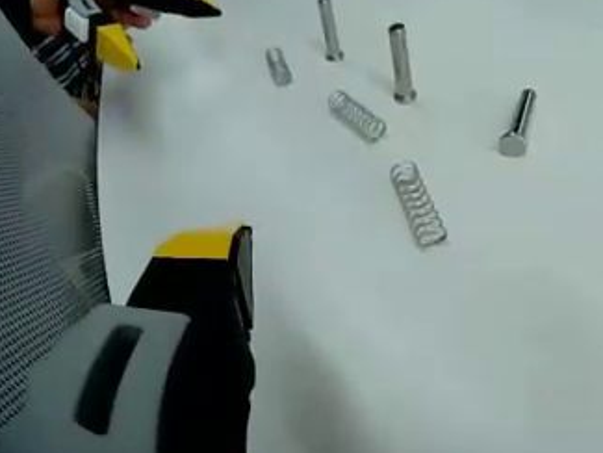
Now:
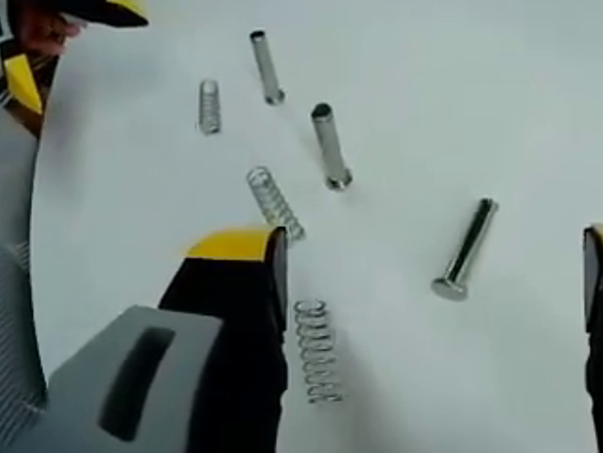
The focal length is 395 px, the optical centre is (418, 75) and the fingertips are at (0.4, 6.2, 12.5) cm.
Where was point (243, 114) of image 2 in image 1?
[308, 70]
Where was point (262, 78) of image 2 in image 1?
[325, 38]
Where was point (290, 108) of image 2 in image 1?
[350, 61]
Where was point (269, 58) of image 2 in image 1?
[333, 20]
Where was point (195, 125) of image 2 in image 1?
[267, 80]
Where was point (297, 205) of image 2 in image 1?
[377, 111]
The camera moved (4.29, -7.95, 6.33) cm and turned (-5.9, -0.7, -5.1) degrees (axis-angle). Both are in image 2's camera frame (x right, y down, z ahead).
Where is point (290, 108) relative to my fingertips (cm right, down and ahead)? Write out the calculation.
In image 1: (350, 61)
Lens distortion: small
With the camera's turn undone = (350, 61) rotated by (5.9, 0.7, 5.1) degrees = (358, 14)
Disparity in y = 14 - 108 = -94 px
Pixels from centre = 14 - 75 = -61 px
Depth = (focal length × move down - pixels from centre × move ahead) / disparity = (395 × (-7.95) - (-61) × 6.33) / (-94) = (-3140.25 - (-386.13)) / (-94) = -2754.12 / (-94) = 29.3 cm
Right of the camera ≈ -9.9 cm
Down from the camera ≈ 2.5 cm
From the fingertips = (right, down, depth) - fingertips = (-9.9, 2.5, 29.3) - (0.4, 6.2, 12.5) = (-10.3, -3.7, 16.8) cm
Between the fingers? no
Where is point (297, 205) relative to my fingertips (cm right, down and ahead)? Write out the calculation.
In image 1: (377, 111)
Lens distortion: noticeable, but triangulation still works here
With the camera's turn undone = (377, 111) rotated by (5.9, 0.7, 5.1) degrees = (381, 67)
Disparity in y = 67 - 205 = -138 px
Pixels from centre = 67 - 75 = -8 px
Depth = (focal length × move down - pixels from centre × move ahead) / disparity = (395 × (-7.95) - (-8) × 6.33) / (-138) = (-3140.25 - (-50.64)) / (-138) = -3089.61 / (-138) = 22.4 cm
Right of the camera ≈ -7.4 cm
Down from the camera ≈ 7.9 cm
From the fingertips = (right, down, depth) - fingertips = (-7.4, 7.9, 22.4) - (0.4, 6.2, 12.5) = (-7.8, 1.7, 9.9) cm
Between the fingers? no
